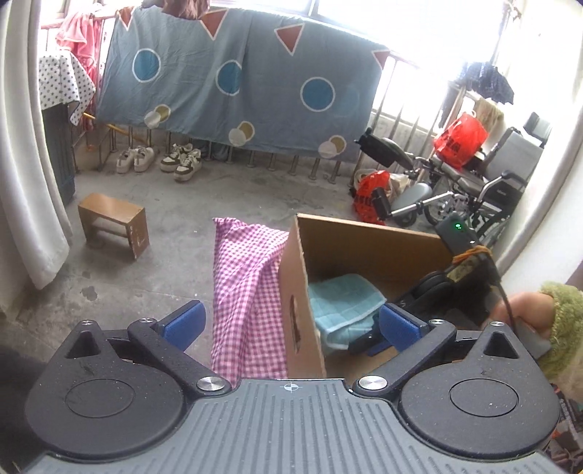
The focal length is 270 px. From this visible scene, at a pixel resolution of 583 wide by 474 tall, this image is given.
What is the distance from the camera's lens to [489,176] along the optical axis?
1.31 meters

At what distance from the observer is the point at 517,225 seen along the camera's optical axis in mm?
900

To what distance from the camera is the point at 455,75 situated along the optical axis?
1.13m

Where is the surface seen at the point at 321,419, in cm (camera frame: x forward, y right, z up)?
(4.5, 0.6, -3.5)

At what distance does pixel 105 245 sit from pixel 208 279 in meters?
0.47

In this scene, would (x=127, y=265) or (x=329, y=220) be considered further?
(x=127, y=265)

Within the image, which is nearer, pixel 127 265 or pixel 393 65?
pixel 127 265

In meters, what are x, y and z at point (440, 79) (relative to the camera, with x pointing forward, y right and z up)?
(1.343, 0.943, 1.027)

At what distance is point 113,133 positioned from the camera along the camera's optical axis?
4.591 ft

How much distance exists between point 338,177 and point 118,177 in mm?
1404

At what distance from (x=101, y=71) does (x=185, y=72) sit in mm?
587

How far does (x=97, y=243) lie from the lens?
36.02 inches

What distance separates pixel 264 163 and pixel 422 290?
1614 millimetres

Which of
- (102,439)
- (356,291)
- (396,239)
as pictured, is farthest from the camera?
(396,239)

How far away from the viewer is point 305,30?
1153 millimetres

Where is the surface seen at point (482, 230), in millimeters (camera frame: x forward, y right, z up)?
(1114, 930, 47)

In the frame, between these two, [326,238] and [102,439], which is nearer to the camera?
[102,439]

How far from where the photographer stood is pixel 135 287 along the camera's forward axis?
2.723 feet

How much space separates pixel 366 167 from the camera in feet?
5.81

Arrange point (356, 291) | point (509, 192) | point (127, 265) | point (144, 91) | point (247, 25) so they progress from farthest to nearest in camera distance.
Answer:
point (144, 91) → point (247, 25) → point (509, 192) → point (127, 265) → point (356, 291)

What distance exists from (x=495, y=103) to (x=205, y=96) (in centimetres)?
203.6

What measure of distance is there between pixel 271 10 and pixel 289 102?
60.3 cm

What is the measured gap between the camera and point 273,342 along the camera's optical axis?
1.080 feet
